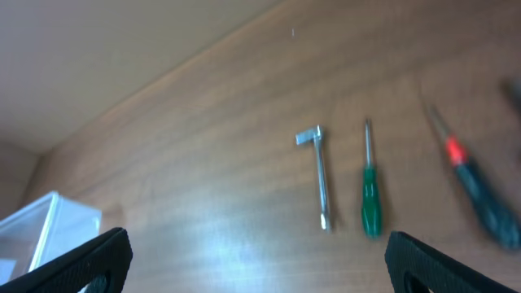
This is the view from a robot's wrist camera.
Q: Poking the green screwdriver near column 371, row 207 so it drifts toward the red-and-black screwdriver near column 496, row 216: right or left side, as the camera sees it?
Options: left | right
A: left
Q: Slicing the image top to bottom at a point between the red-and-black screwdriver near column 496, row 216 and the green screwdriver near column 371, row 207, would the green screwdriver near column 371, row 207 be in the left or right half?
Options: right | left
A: left
